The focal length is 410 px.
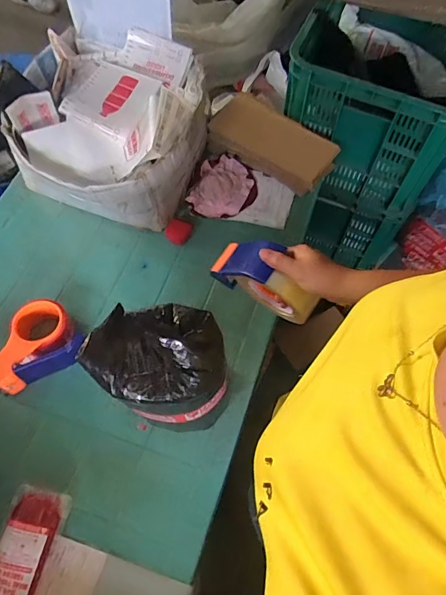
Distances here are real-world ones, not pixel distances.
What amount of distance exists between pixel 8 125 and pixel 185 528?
75.0 centimetres

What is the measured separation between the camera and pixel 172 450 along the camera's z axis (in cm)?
65.9

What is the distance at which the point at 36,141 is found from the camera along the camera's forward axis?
77.3 centimetres

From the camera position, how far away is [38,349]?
681 millimetres

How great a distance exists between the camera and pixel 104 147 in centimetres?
77.1

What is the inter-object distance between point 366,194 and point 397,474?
94.4 centimetres

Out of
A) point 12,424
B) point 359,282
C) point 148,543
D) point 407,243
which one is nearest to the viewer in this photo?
point 359,282

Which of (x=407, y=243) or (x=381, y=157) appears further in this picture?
(x=407, y=243)

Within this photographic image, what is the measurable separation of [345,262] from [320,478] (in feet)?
3.724

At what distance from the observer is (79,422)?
0.671m

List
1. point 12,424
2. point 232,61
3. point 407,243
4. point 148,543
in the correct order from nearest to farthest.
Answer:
point 148,543, point 12,424, point 232,61, point 407,243

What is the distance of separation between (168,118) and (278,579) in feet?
2.292

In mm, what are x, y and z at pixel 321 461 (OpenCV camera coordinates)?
(56, 92, 229)

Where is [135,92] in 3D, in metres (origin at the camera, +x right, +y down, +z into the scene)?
(-0.168, -0.396, 0.807)

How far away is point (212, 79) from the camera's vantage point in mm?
1109

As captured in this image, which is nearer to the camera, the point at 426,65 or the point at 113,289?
the point at 113,289

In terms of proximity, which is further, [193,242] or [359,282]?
[193,242]

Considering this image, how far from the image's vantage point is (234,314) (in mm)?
751

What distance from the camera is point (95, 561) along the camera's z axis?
22.74 inches

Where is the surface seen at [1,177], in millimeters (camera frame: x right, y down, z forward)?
(-713, -387, 1361)

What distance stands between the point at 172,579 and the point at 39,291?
1.789 feet

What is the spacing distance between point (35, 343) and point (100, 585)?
36.4 cm

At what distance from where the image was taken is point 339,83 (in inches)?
31.84
